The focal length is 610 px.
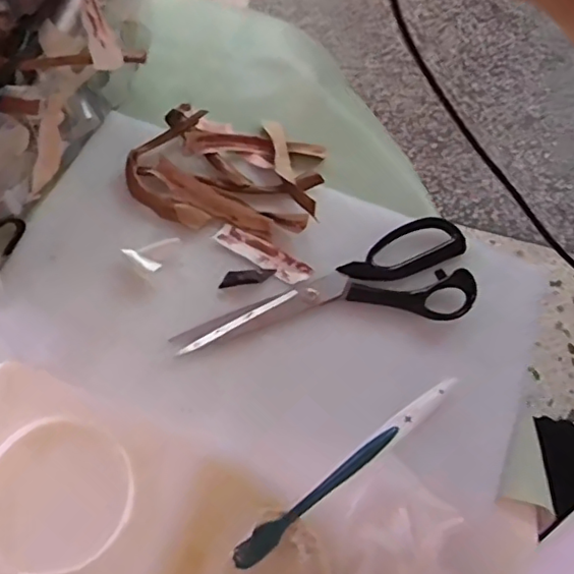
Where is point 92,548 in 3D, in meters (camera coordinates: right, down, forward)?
(-0.084, 0.113, 0.264)

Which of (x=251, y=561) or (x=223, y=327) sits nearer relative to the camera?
(x=251, y=561)

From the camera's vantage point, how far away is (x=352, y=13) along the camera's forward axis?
5.237 feet

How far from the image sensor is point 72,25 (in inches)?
15.63

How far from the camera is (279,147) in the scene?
49.5 cm

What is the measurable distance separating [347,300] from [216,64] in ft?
0.830

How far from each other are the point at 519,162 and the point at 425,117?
0.774 feet

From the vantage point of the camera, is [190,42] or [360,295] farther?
[190,42]

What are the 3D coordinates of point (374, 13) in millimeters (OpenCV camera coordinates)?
(225, -708, 1580)

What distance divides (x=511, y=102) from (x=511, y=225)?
322 millimetres

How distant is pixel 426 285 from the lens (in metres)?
0.441

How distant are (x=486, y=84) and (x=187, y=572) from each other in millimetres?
1404

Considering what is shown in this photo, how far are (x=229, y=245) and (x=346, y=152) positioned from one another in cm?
13.0

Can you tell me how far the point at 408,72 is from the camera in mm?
1477

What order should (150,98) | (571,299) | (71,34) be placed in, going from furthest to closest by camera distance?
(571,299), (150,98), (71,34)

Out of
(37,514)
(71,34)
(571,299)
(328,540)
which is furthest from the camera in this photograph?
(571,299)

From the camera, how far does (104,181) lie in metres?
0.469

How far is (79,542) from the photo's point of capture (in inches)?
10.43

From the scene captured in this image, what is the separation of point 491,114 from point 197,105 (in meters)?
1.102

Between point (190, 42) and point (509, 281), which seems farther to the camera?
point (190, 42)

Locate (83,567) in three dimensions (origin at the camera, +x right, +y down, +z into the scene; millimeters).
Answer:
(-87, 120, 261)

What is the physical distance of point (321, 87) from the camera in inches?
21.18

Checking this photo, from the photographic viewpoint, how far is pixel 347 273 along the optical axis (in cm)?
44.2
